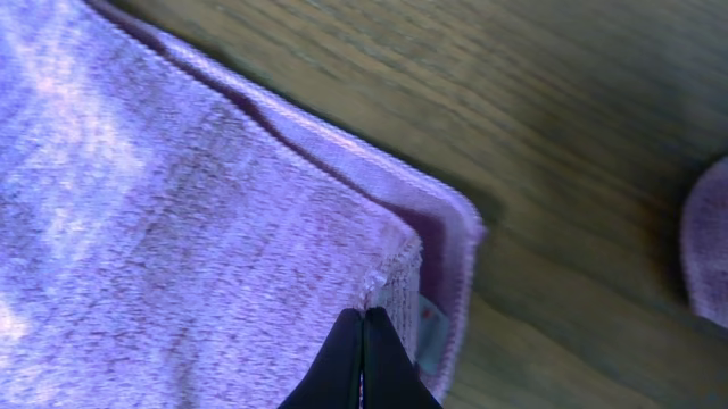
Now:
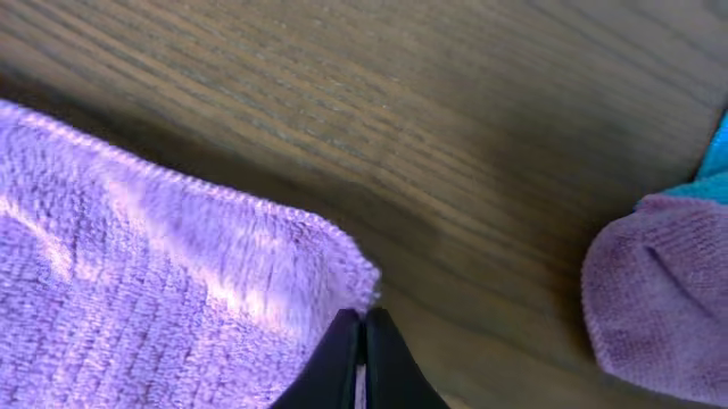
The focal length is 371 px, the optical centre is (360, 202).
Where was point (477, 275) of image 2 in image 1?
[564, 207]
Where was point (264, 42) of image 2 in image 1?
out of view
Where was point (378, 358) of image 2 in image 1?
on the gripper
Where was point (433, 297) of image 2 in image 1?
[518, 225]
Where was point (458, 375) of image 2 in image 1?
[539, 305]
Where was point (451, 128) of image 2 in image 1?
[546, 52]
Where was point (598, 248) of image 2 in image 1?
[711, 181]
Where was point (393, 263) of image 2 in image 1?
[478, 188]
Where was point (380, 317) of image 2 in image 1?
on the gripper
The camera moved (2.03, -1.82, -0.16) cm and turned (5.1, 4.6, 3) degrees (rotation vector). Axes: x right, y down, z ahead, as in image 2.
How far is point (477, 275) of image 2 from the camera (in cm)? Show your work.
Same point in image 1: (564, 207)
Lens distortion: small
Corrected for the turn = (564, 207) rotated by (-5.1, -4.6, -3) degrees = (528, 230)
Shift in x = 528 - 477 = 51 px
Pixels from centre = 528 - 360 = 168 px
Depth = (focal length · move right - pixels from centre · move ahead) / shift = (371 · 2.03 - 168 · (-0.16)) / 51 = (753.13 - (-26.88)) / 51 = 780.01 / 51 = 15.3 cm
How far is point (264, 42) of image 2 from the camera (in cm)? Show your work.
Same point in image 1: out of view, so can't triangulate
Estimated depth ≈ 15.4 cm
